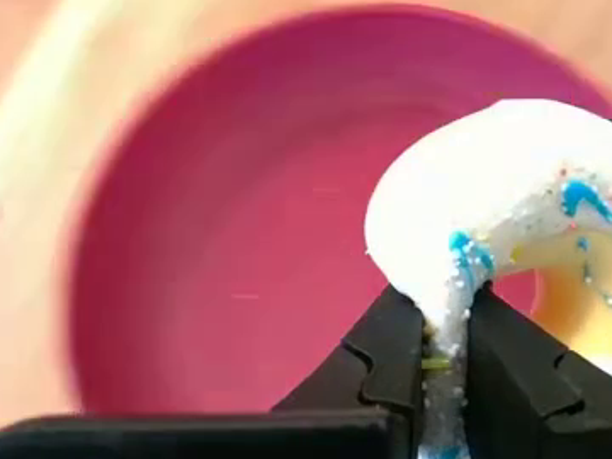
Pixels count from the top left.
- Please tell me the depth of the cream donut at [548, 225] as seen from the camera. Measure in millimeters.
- It's about 92 millimeters away.
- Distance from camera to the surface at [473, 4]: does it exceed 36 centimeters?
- No
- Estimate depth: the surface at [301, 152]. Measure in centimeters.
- The depth is 18.8 centimeters.
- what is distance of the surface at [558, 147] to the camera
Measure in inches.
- I'd say 3.6 inches.
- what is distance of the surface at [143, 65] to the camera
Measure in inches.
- That's 7.8 inches.
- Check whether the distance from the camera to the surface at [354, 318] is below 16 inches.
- Yes
